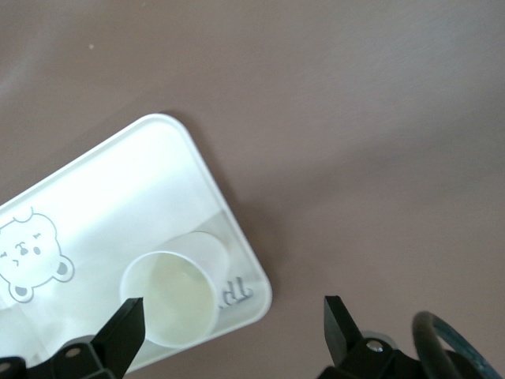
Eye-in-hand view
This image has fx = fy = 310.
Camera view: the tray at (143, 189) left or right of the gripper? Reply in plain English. Going by the photo, left.
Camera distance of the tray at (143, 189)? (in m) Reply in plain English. 0.299m.
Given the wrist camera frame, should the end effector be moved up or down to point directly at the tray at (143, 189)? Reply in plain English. Go up.
